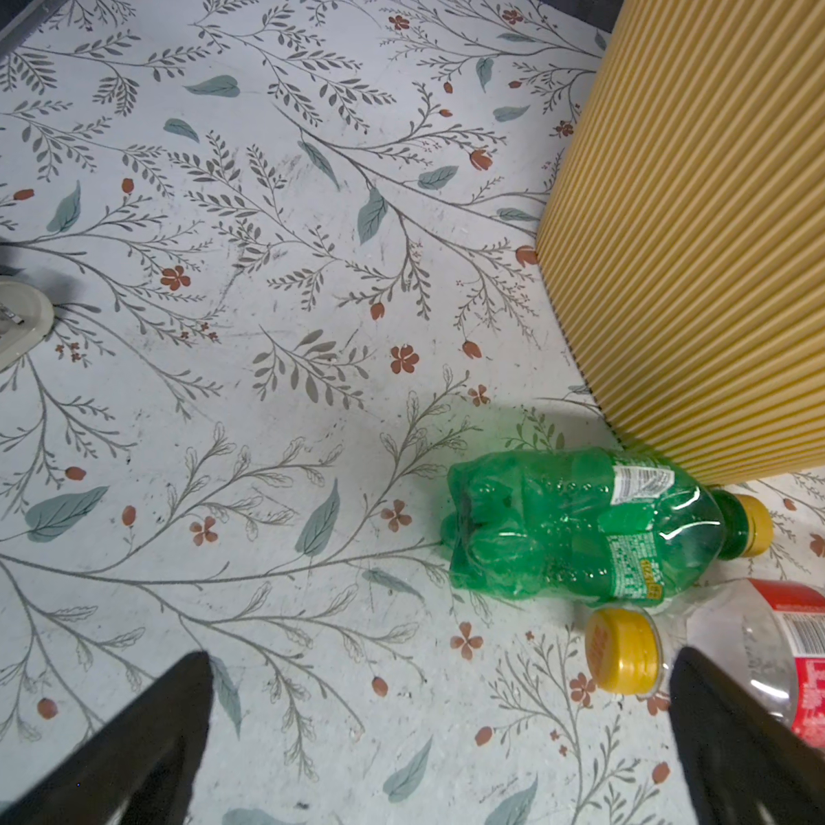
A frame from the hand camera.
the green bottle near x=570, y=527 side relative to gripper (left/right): Right
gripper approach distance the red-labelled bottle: 5.0cm
